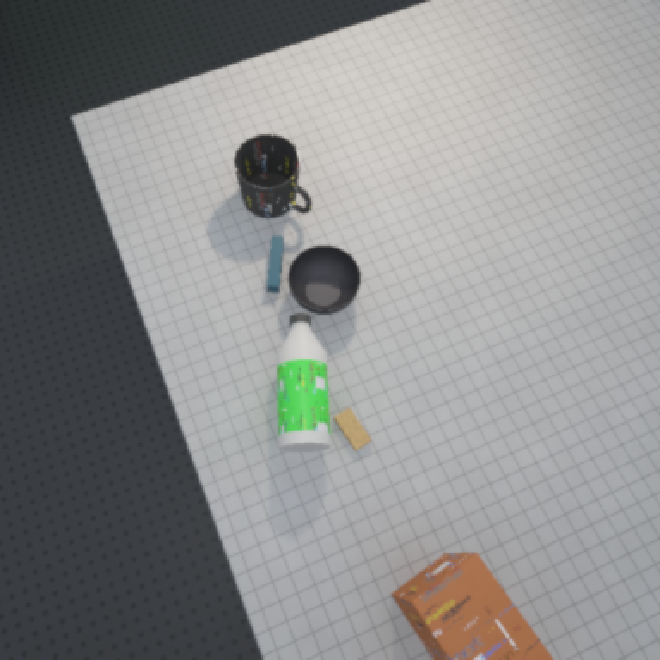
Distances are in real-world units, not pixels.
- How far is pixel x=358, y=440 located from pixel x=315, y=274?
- 0.255 m
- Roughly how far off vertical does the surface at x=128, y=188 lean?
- 90°
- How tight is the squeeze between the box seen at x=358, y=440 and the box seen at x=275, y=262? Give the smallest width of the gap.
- 0.199 m
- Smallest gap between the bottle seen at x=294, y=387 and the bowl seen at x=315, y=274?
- 0.007 m
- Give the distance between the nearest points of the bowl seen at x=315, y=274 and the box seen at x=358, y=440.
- 0.132 m
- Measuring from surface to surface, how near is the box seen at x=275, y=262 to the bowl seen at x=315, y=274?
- 0.015 m
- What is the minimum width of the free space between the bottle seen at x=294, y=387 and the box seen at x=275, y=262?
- 0.055 m
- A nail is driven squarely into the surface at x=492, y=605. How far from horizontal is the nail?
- 90°
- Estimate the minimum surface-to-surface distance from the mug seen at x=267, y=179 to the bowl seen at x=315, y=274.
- 0.062 m
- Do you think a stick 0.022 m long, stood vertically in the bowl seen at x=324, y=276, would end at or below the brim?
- yes
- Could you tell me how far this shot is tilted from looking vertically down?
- 22°
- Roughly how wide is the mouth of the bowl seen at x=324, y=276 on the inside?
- 0.101 m
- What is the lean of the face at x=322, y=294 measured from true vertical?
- 89°
